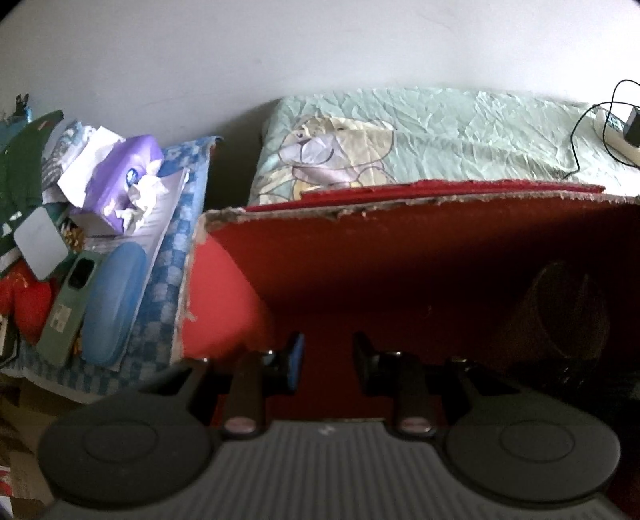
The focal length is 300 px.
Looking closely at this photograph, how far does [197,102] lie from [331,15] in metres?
0.278

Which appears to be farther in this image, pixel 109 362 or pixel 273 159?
pixel 273 159

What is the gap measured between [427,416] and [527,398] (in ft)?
0.098

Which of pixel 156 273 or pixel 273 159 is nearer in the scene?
pixel 156 273

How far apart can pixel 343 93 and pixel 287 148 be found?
0.543 ft

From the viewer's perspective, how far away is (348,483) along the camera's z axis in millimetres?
43

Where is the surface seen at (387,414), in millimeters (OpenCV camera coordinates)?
(41, 107, 195)

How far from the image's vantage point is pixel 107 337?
237 mm

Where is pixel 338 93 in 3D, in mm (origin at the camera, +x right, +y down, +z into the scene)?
(13, -281, 426)

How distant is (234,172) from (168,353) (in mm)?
437

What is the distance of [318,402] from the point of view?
20.4cm

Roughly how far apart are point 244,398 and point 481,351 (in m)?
0.198

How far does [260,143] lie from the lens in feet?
1.730

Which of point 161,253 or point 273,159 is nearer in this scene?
point 161,253

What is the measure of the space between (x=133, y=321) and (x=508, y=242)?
1.131 ft

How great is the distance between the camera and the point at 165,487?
0.036 metres

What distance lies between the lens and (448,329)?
0.220 metres

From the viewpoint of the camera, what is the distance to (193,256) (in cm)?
12.0

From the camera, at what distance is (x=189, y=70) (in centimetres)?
38.1

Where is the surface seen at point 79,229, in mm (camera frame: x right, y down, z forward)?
(-377, -56, 325)

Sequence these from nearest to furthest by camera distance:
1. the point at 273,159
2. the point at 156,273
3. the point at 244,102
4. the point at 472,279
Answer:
the point at 472,279 → the point at 156,273 → the point at 273,159 → the point at 244,102

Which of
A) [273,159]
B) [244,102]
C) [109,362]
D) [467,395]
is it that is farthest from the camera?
[244,102]

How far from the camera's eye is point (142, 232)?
321 millimetres
